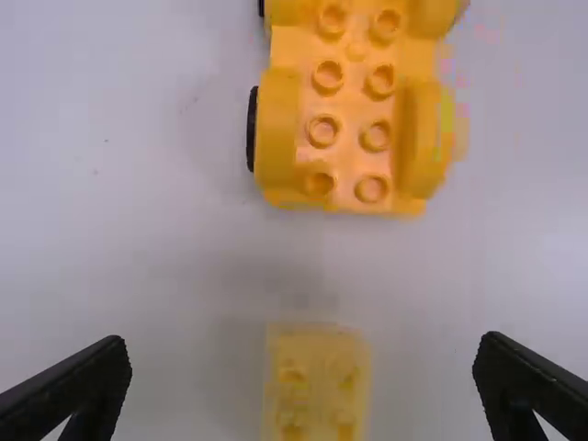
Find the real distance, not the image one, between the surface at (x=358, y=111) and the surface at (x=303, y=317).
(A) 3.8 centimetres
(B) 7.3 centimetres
B

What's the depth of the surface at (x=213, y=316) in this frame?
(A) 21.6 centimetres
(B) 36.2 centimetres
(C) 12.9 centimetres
C

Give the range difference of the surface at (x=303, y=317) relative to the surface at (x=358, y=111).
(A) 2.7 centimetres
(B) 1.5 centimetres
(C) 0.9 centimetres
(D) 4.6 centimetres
A

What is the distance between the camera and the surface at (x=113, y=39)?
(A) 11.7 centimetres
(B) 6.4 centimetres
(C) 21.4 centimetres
A

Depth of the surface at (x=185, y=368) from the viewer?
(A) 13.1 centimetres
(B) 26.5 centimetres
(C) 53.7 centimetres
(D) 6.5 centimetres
A

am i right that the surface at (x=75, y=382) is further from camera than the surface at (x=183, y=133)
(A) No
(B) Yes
A

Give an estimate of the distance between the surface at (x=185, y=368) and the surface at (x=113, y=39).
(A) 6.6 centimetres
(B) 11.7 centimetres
B

